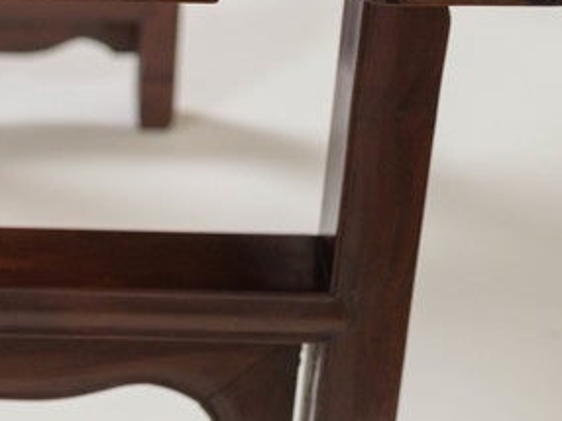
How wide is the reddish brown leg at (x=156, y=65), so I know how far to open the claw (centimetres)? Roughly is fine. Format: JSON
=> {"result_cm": 3}
